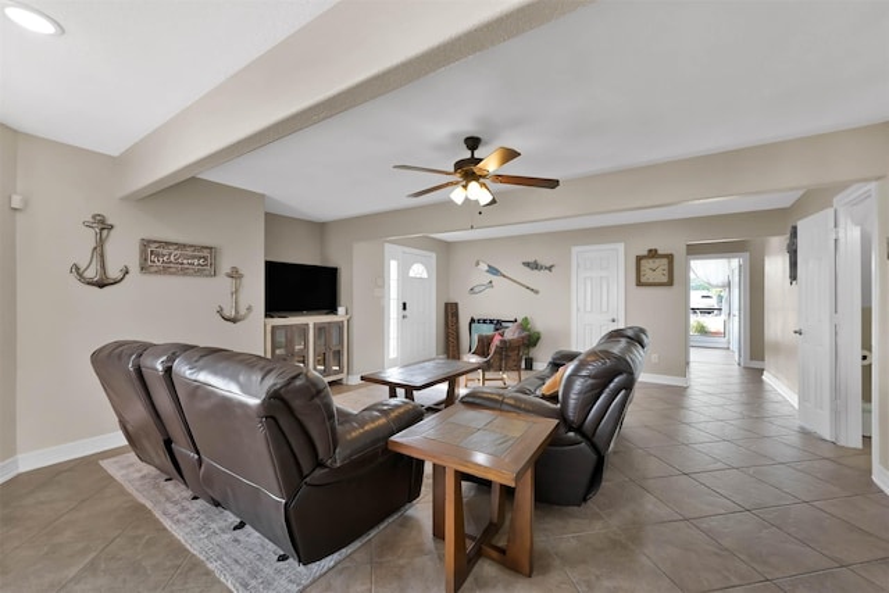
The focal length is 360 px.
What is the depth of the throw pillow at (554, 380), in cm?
242.7
